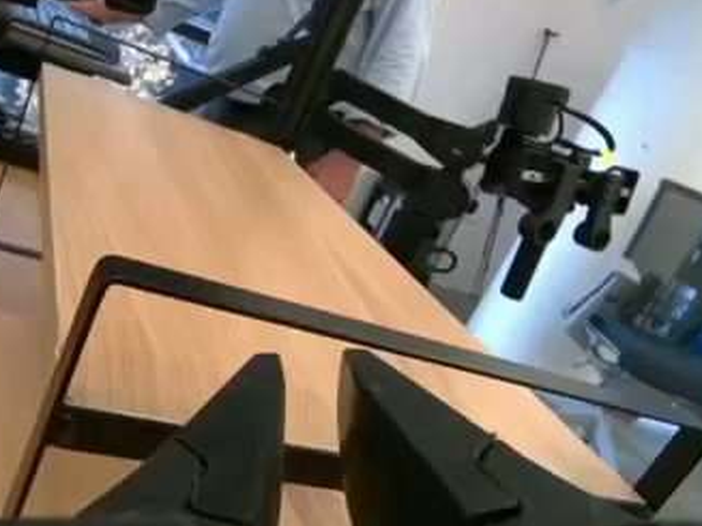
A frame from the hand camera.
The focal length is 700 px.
The range from the camera to the spot at pixel x=698, y=293 is 2.85 m.
The direct distance between the spot at pixel x=698, y=314 and the spot at pixel x=612, y=344 works out to 0.39 m.
By my estimate, the spot at pixel x=612, y=344 is 2.76 m from the camera.
The distance separating the spot at pixel x=9, y=22 and the spot at pixel x=454, y=481 is roughly 0.70 m.
Looking through the camera, the spot at pixel x=651, y=134 is about 2.96 m away.
Straight-line distance, the spot at pixel x=698, y=293 to the spot at pixel x=655, y=35: 1.00 m.
In this image, the depth of the spot at pixel x=454, y=481 is roughly 0.07 m.
Of the spot at pixel x=9, y=22 and the spot at pixel x=655, y=35, the shallower in depth is the spot at pixel x=9, y=22.
